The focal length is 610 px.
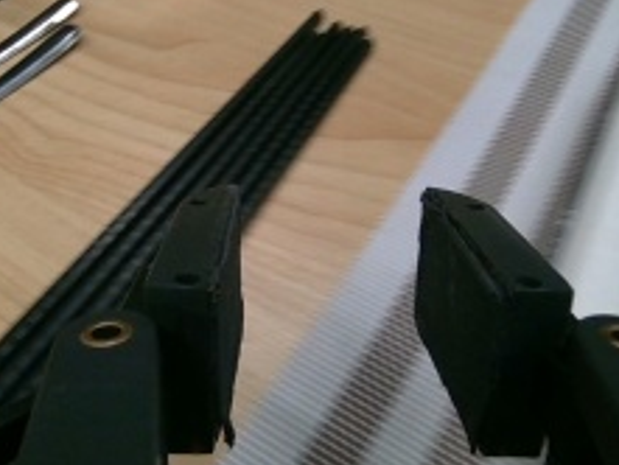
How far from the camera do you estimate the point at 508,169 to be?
18.5 centimetres

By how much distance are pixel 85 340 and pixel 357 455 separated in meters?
0.082

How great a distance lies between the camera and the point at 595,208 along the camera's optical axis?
0.177 m

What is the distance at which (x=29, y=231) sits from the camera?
16.6 cm

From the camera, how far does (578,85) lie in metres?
0.209

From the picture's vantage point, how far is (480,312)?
0.247 ft

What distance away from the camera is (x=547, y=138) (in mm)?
193

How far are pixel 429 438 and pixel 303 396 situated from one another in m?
0.029

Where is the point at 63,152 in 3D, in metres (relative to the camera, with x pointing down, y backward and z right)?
(-0.025, -0.184, -0.076)

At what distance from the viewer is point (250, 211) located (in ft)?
0.564

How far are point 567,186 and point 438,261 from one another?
11.1 centimetres

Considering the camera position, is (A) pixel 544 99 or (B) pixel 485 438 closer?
(B) pixel 485 438

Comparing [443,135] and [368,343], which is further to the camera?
[443,135]

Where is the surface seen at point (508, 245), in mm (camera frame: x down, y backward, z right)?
(2, -79, 25)

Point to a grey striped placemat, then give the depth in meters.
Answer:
(390, 345), 0.148 meters

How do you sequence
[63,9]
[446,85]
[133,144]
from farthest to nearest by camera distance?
[63,9] → [446,85] → [133,144]

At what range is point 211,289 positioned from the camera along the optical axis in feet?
0.233

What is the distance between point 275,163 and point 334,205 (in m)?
0.023
